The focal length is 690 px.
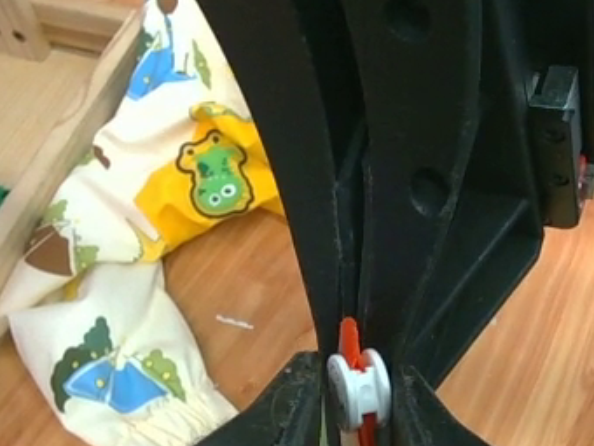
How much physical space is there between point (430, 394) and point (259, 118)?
6.2 cm

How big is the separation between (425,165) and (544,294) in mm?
363

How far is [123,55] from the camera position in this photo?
1.713 ft

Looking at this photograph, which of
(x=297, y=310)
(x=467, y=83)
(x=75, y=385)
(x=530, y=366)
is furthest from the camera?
(x=297, y=310)

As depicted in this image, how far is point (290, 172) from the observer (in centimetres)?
13.9

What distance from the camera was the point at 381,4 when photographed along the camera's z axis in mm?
105

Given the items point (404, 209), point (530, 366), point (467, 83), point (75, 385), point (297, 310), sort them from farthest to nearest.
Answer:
point (297, 310)
point (530, 366)
point (75, 385)
point (404, 209)
point (467, 83)

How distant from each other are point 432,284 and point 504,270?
0.028m

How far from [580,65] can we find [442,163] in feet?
0.146

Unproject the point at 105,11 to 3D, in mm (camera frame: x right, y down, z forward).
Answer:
(-145, -161, 553)

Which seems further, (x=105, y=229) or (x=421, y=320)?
(x=105, y=229)

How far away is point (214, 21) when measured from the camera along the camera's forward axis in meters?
0.125

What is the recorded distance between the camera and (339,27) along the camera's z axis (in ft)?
0.409

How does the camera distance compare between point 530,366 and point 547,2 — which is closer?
point 547,2

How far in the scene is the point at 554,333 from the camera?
1.423ft

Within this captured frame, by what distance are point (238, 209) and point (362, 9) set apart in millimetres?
354

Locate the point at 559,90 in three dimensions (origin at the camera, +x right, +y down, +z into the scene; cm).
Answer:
(5.4, -2.7, 13.8)

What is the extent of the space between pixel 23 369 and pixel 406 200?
382mm

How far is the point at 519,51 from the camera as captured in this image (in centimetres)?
12.4

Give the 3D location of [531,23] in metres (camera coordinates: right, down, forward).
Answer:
(0.048, -0.040, 0.139)

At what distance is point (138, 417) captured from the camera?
0.377 meters

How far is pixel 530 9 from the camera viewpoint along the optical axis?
0.449 feet

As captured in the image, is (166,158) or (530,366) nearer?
(530,366)
